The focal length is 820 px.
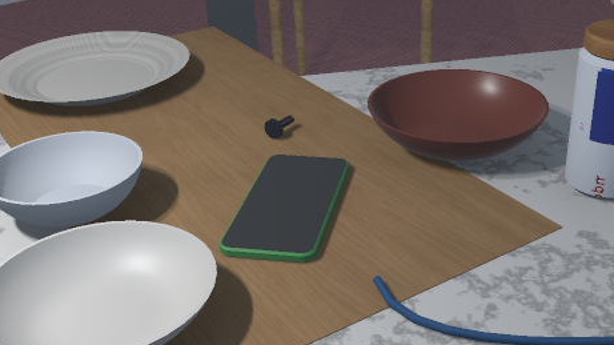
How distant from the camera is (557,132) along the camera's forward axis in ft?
2.512

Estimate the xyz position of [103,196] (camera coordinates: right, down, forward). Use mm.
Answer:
(-152, 18, 627)

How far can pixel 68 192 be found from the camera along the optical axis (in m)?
0.701

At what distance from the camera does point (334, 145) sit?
0.762 metres

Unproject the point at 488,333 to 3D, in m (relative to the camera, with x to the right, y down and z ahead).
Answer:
(0.114, 0.101, 0.508)

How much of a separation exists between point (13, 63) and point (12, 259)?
16.97 inches

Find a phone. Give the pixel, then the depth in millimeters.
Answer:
(287,209), 649 millimeters

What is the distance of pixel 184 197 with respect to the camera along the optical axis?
2.267 ft

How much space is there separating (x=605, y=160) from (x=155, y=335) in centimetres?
36.4

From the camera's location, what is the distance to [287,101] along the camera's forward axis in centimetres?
85.6

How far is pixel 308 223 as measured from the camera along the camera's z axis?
630 mm

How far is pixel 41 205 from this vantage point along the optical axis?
612 millimetres

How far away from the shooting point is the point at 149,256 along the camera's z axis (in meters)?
0.591

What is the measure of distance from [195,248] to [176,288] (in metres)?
0.030

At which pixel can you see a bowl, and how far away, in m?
[93,295], 0.572 m
